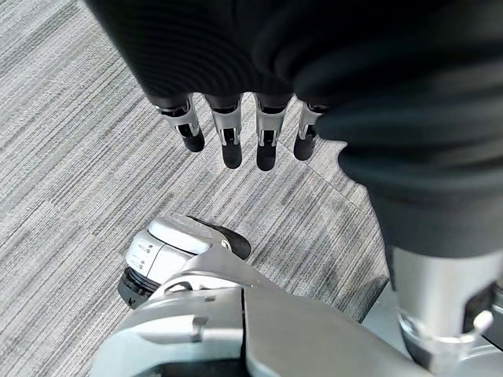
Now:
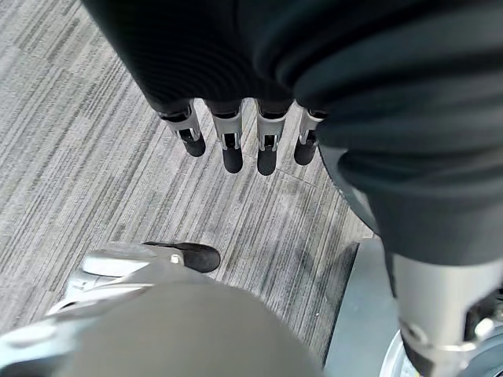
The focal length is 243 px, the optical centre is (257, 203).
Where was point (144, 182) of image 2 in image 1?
[201, 160]
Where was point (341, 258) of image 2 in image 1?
[366, 288]
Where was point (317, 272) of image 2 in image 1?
[339, 294]
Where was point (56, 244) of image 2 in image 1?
[110, 194]
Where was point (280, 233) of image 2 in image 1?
[313, 245]
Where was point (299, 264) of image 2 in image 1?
[323, 280]
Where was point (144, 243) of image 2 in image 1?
[186, 216]
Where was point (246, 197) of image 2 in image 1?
[290, 200]
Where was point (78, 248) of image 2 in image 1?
[128, 203]
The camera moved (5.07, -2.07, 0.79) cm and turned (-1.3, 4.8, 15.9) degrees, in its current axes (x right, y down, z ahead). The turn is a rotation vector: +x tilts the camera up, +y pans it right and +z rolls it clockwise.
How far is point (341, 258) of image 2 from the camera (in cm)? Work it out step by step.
Same point in image 1: (366, 288)
Lens distortion: small
Without the rotation = (366, 288) rotated by (1.3, -4.8, -15.9) degrees = (359, 250)
Disparity in x = 359 - 341 = 18 px
Pixels from centre = 359 - 257 = 102 px
Depth = (focal length * move right - pixels from centre * move ahead) / disparity = (243 * 5.07 - 102 * 0.79) / 18 = (1232.01 - 80.58) / 18 = 1151.43 / 18 = 64.0 cm
